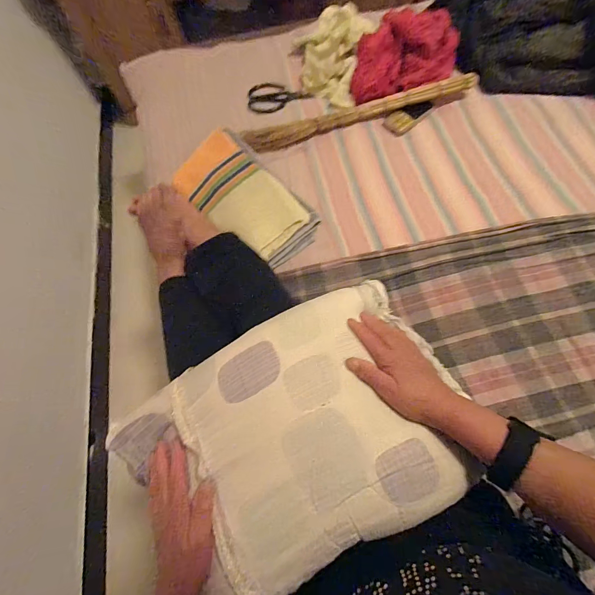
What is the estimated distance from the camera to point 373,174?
726 millimetres

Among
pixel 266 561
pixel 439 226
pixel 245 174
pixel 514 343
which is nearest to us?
pixel 266 561

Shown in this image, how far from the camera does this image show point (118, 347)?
1142 mm

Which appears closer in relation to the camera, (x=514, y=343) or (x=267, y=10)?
(x=514, y=343)

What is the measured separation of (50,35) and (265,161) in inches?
45.86

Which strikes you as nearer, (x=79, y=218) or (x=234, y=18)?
(x=79, y=218)

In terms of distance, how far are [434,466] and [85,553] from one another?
961mm

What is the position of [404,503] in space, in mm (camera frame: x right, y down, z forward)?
(114, 220, 352)

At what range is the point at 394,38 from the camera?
769mm

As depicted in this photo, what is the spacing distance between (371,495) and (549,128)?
2.775 feet

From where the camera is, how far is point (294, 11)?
1397 mm

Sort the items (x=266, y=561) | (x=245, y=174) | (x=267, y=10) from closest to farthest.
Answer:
(x=266, y=561)
(x=245, y=174)
(x=267, y=10)

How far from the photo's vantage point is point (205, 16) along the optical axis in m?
1.40

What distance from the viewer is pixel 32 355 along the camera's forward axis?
2.780 ft

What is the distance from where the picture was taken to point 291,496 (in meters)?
0.36

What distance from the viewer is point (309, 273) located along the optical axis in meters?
0.65

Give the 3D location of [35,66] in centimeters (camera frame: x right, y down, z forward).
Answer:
(-93.9, -82.8, 118.0)

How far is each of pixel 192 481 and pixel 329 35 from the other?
1.01 metres

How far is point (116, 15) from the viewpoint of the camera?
1256 millimetres

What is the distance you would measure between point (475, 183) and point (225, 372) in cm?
64.1

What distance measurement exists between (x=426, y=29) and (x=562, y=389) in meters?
0.80

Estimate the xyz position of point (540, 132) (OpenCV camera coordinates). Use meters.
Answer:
(0.540, -0.367, 0.731)
